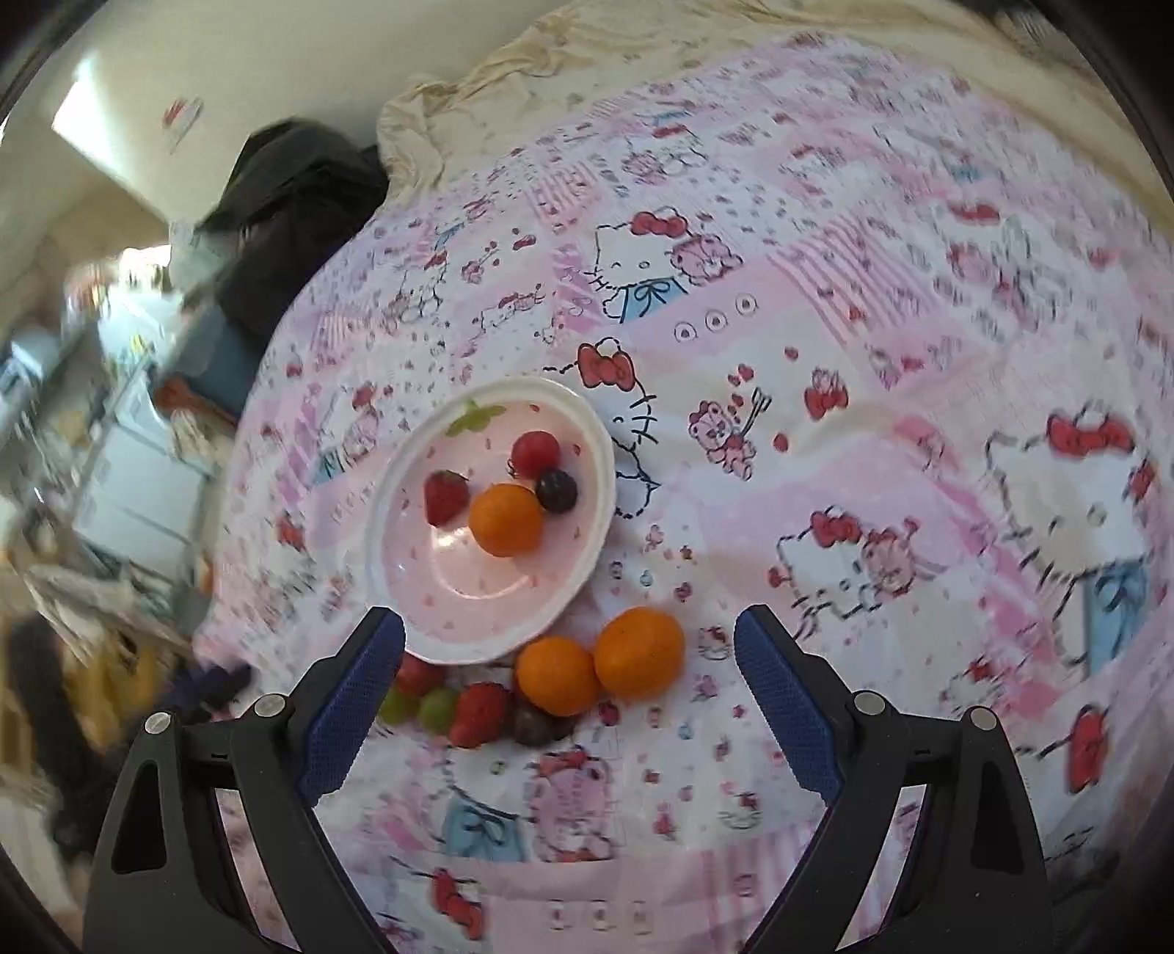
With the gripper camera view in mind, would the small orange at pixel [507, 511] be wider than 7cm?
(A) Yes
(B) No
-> B
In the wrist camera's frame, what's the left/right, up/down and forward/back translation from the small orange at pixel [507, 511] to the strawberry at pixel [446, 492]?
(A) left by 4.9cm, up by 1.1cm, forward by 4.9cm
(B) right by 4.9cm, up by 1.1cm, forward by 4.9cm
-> A
